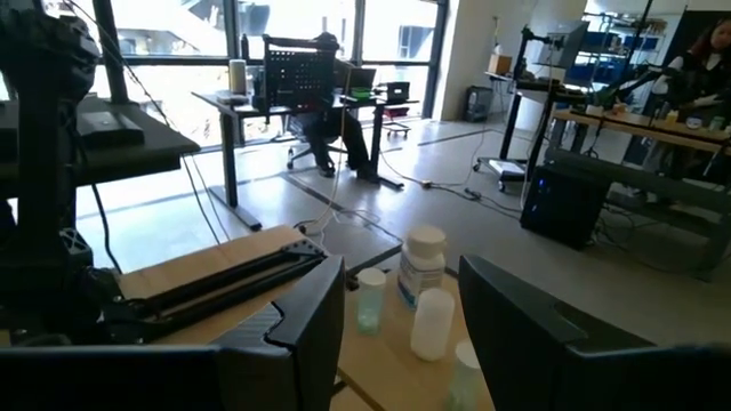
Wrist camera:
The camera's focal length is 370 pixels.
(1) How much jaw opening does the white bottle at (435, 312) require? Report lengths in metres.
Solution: 0.031 m
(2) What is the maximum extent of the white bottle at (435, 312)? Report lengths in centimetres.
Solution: 6.8 cm
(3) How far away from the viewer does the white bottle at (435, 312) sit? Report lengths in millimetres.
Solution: 323 mm
